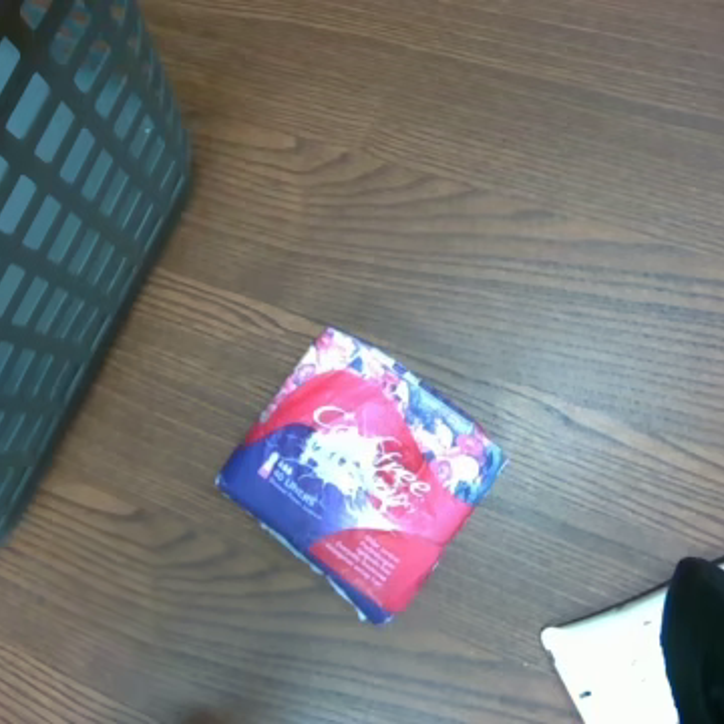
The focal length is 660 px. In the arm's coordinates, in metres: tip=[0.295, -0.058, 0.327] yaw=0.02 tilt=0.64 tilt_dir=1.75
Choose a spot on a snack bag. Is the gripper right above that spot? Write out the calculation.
Snack bag: at (360, 471)
Going straight down, the gripper lands at: (365, 508)
Error right in the picture ≈ -0.003 m
Error up in the picture ≈ 0.020 m
Picture right, in the arm's axes = (cos(yaw), sin(yaw)) = (cos(0.02), sin(0.02)) = (1.000, 0.020)
Picture up, in the arm's axes = (-sin(yaw), cos(yaw)) = (-0.020, 1.000)
Move = error right × picture right + error up × picture up = -0.003 × (1.000, 0.020) + 0.020 × (-0.020, 1.000) = (-0.003, 0.020) m
New position = tip + move = (0.295, -0.058) + (-0.003, 0.020) = (0.292, -0.038) m
Length of the move = √((-0.003)² + 0.020²) = 0.02022 m
Lined up (within 0.02 m)? 0.02022 ≥ 0.02, so no
